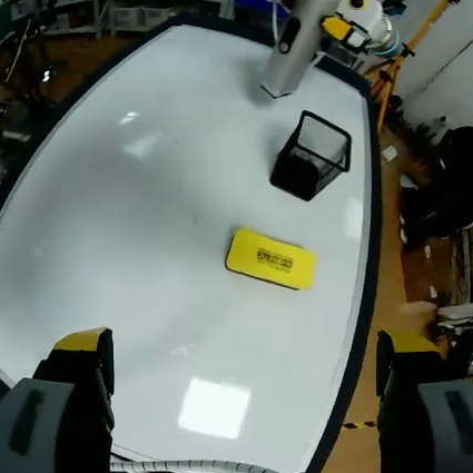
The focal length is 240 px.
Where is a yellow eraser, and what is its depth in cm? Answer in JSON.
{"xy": [257, 255], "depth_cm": 27.9}
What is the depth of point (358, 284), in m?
0.328
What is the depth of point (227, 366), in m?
0.250
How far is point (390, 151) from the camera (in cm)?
168.0
